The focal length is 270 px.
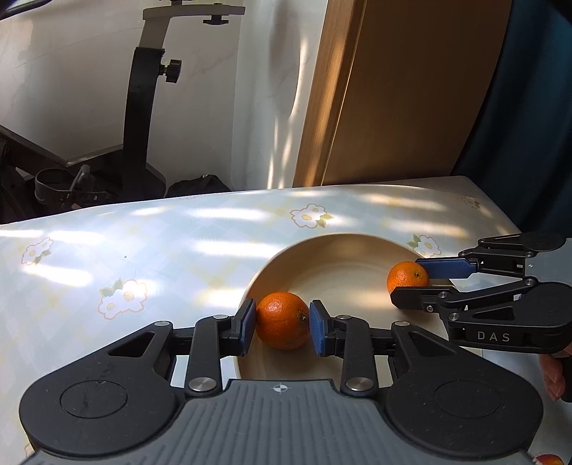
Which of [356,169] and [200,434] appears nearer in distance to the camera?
[200,434]

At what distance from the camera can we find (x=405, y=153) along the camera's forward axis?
375mm

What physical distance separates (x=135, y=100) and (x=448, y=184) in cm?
63.4

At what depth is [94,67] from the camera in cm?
52.0

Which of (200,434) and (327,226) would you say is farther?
(327,226)

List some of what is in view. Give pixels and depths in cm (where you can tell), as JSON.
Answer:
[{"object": "orange", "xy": [282, 320], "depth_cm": 14.6}, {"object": "cream plate", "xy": [344, 257], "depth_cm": 23.3}, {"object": "dark curtain", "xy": [535, 107]}]

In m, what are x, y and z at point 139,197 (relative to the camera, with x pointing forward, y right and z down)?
(0.609, -0.361, -0.112)

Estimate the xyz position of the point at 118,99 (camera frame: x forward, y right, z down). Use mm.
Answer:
(634, -506, -444)

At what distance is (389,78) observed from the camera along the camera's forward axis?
26.8 centimetres

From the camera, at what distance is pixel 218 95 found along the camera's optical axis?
0.760m

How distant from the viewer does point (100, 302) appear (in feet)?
0.590

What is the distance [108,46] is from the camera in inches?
19.56

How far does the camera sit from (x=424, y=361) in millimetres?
65

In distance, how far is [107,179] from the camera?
539 mm

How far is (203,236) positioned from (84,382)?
20.2 cm

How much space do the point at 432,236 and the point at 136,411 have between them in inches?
13.05

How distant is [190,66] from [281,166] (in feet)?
1.656

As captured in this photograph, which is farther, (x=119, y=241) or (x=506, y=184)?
(x=506, y=184)
